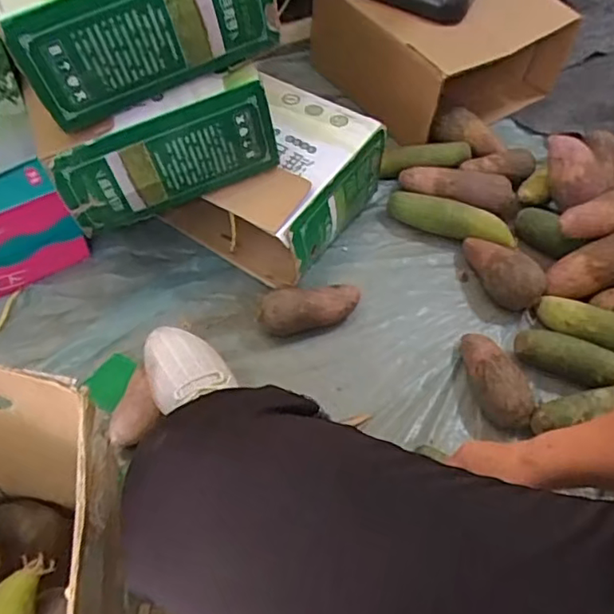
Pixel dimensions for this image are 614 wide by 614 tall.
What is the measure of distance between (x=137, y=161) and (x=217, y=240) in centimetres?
22.0

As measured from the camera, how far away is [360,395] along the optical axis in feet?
2.552

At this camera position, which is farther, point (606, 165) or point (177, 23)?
point (606, 165)

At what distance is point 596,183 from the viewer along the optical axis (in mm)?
926

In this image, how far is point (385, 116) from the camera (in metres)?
1.095

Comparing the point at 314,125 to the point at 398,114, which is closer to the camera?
the point at 314,125

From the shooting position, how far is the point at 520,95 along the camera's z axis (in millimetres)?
1279

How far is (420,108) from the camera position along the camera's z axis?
41.05 inches

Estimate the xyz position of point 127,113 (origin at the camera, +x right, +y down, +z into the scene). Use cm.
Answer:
(-20.8, -22.4, 68.5)

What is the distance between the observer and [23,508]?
1.619ft

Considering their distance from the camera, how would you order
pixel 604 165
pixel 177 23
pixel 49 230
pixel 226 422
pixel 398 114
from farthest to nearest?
pixel 398 114 > pixel 604 165 > pixel 49 230 > pixel 177 23 > pixel 226 422

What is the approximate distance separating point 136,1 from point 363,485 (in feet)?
1.706

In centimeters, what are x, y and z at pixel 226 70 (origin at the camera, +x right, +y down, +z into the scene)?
(-9.3, -27.5, 68.7)

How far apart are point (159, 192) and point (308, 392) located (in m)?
0.320

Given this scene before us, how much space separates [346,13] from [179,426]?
3.199 ft

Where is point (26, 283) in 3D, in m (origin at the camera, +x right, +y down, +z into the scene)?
(-0.391, -0.033, 0.823)

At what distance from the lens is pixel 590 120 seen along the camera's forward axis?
1.184 metres

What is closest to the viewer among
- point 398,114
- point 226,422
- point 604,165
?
point 226,422

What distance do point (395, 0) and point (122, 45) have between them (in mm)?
626

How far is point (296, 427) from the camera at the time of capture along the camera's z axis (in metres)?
0.295

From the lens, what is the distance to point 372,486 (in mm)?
279

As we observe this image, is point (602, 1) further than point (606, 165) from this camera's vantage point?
Yes

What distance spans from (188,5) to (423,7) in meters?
0.582
